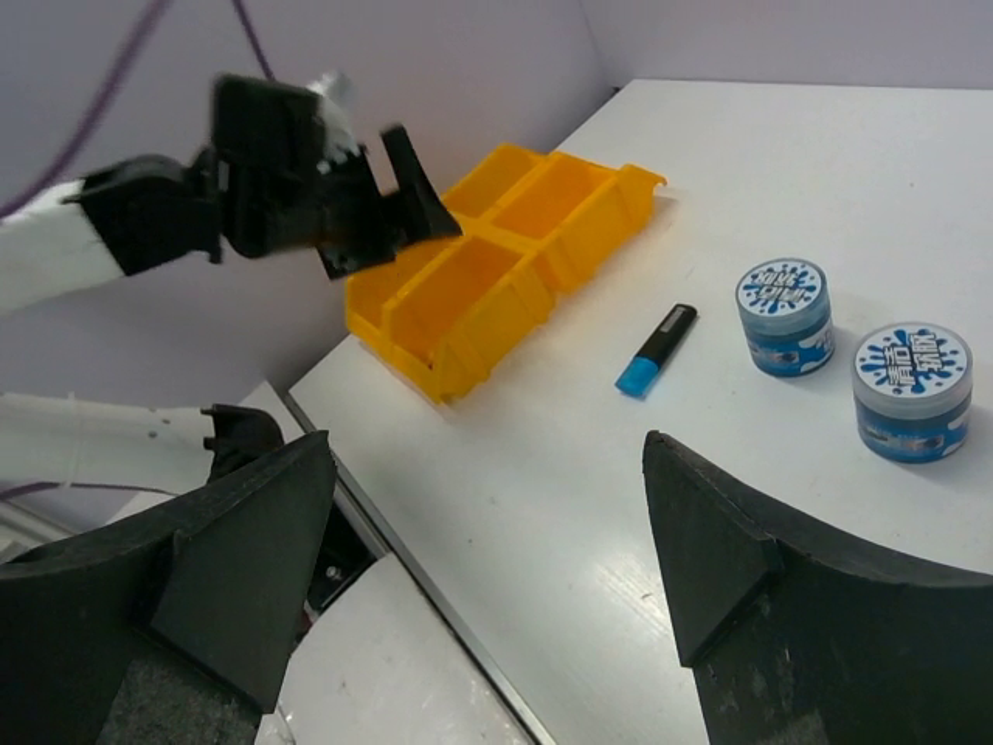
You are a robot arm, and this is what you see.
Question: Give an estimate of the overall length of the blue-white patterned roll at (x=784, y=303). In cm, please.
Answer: 9.1

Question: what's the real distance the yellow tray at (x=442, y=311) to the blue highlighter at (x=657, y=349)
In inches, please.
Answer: 10.6

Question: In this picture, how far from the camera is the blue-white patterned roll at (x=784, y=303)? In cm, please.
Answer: 44.2

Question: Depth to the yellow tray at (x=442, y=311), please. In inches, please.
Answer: 27.8

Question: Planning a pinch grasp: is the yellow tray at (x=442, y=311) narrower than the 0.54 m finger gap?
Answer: yes

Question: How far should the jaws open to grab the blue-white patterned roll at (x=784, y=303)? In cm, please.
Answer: 6.1

